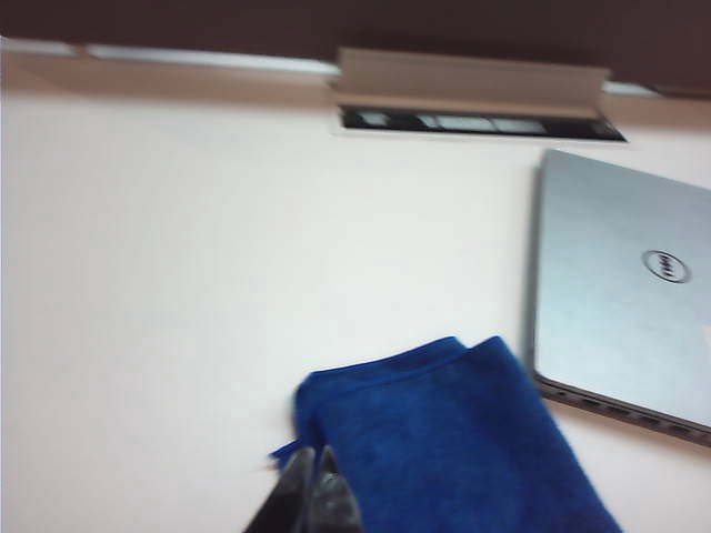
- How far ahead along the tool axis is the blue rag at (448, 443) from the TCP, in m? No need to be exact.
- 0.15 m forward.
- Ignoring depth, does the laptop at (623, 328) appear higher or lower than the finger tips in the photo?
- The laptop at (623, 328) is higher in the photo.
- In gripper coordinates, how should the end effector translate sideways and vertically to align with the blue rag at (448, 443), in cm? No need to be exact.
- The gripper should go 6 cm to the right and 17 cm down.
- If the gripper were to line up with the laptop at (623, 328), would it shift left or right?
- Right, that's it.
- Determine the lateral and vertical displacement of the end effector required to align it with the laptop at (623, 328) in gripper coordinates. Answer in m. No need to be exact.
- To center the laptop at (623, 328) on the tool axis, the gripper moves 0.21 m to the right and 0.15 m down.
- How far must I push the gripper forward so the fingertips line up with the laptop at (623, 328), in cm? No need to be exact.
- 26 cm more.
